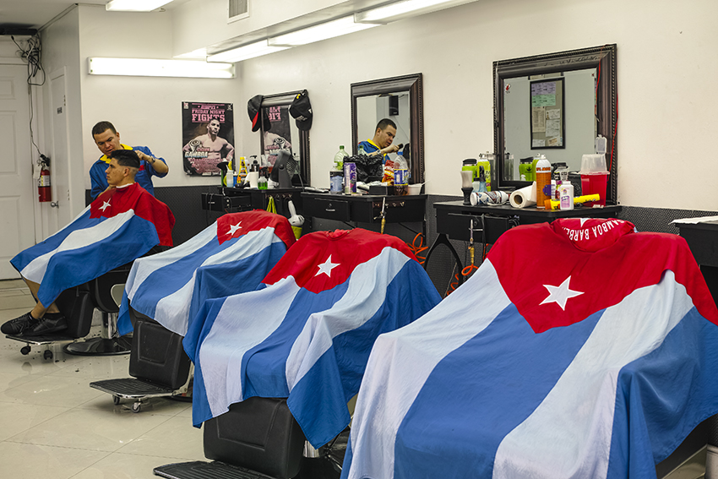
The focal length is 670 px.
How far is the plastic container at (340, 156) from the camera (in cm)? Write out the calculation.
Edges: (344, 146), (334, 169)
Real span ≈ 18.7 cm
Span in pixels = √((344 - 334)² + (169 - 146)²) = 25 px
Depth = focal length × real span / span in pixels = 670 × 18.7 / 25 = 501.2 cm
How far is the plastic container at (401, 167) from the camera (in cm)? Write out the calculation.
Edges: (400, 150), (400, 184)
Real span ≈ 22.2 cm
Span in pixels = 184 - 150 = 34 px
Depth = focal length × real span / span in pixels = 670 × 22.2 / 34 = 437.5 cm
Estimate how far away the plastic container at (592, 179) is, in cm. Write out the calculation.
Edges: (593, 154), (592, 205)
Real span ≈ 25.2 cm
Span in pixels = √((593 - 592)² + (205 - 154)²) = 51 px
Depth = focal length × real span / span in pixels = 670 × 25.2 / 51 = 331.1 cm
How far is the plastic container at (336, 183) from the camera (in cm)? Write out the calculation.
Edges: (336, 170), (336, 193)
Real span ≈ 16.8 cm
Span in pixels = 193 - 170 = 23 px
Depth = focal length × real span / span in pixels = 670 × 16.8 / 23 = 489.4 cm
